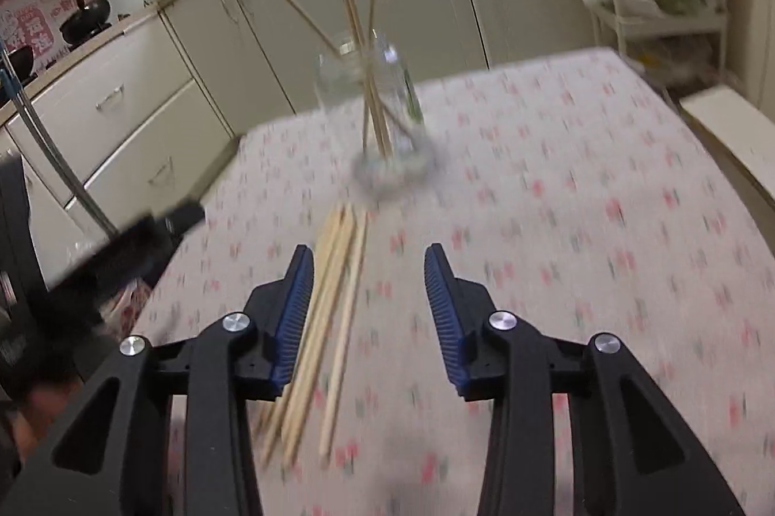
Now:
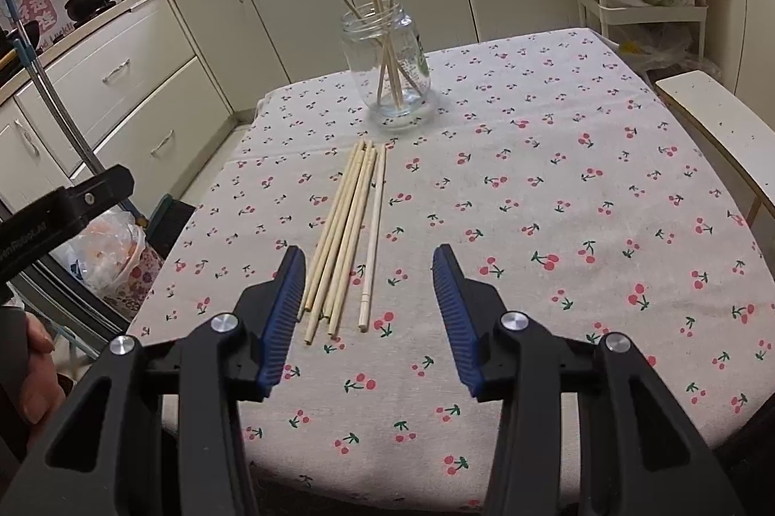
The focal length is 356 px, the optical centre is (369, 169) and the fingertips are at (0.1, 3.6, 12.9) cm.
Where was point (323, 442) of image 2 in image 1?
out of view
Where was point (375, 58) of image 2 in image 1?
[356, 102]
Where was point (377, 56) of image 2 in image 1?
[359, 99]
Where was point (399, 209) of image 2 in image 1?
[378, 306]
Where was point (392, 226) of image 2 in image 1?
[367, 331]
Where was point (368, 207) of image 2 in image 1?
[338, 303]
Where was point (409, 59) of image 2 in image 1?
[397, 101]
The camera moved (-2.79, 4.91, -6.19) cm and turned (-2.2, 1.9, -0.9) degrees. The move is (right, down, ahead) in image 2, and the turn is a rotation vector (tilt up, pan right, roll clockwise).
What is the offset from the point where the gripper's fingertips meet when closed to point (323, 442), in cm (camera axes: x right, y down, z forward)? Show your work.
In image 1: out of view, so can't triangulate
Estimated depth: about 15.2 cm
Right of the camera: about -2.6 cm
Down from the camera: about 15.1 cm
From the fingertips = (right, down, depth) - fingertips = (-2.6, 15.1, 15.2) - (0.1, 3.6, 12.9) = (-2.7, 11.5, 2.3) cm
Between the fingers? no
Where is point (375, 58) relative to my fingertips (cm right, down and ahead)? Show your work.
In image 1: (356, 102)
Lens distortion: too large to triangulate
Estimated depth: about 35.1 cm
Right of the camera: about 0.6 cm
Down from the camera: about -11.3 cm
From the fingertips = (right, down, depth) - fingertips = (0.6, -11.3, 35.1) - (0.1, 3.6, 12.9) = (0.5, -14.9, 22.2) cm
Between the fingers? no
